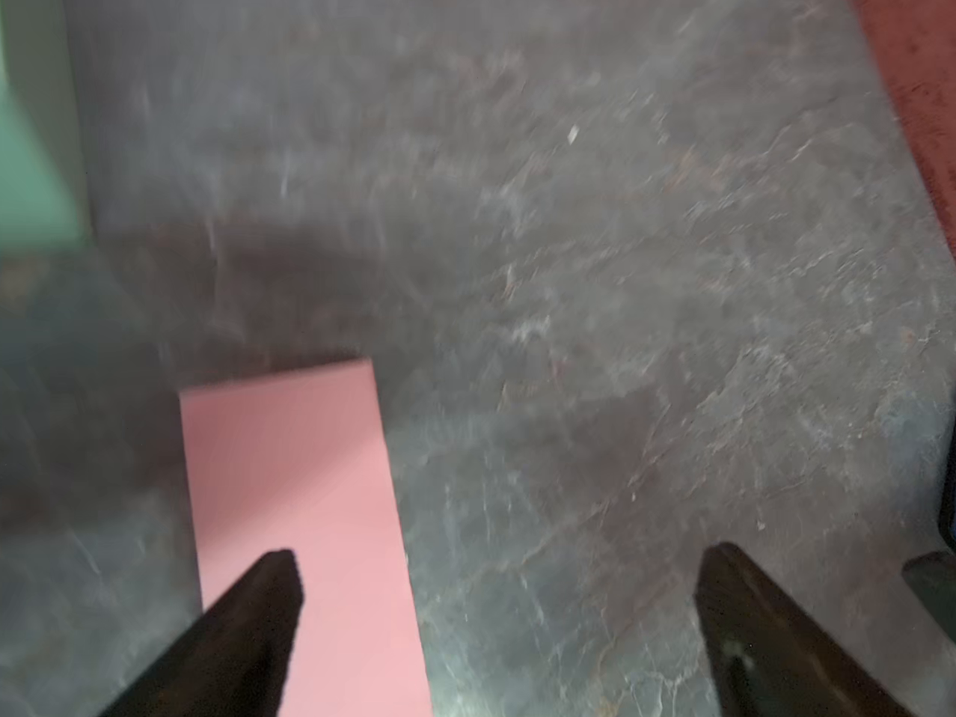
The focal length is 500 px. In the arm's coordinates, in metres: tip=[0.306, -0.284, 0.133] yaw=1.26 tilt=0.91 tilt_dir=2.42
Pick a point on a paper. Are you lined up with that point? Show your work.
Paper: at (292, 501)
Going straight down, the gripper lands at: (357, 520)
Offset right in the picture ≈ -0.024 m
Offset up in the picture ≈ 0.007 m
Picture right, in the arm's axes = (cos(yaw), sin(yaw)) = (cos(1.26), sin(1.26)) = (0.306, 0.952)
Picture up, in the arm's axes = (-sin(yaw), cos(yaw)) = (-0.952, 0.306)
Move = offset right × picture right + offset up × picture up = -0.024 × (0.306, 0.952) + 0.007 × (-0.952, 0.306) = (-0.014, -0.021) m
Target = tip + move = (0.306, -0.284) + (-0.014, -0.021) = (0.292, -0.305) m
Distance to move = √((-0.014)² + (-0.021)²) = 0.025 m
Lined up (within 0.02 m)? 0.025 ≥ 0.02, so no
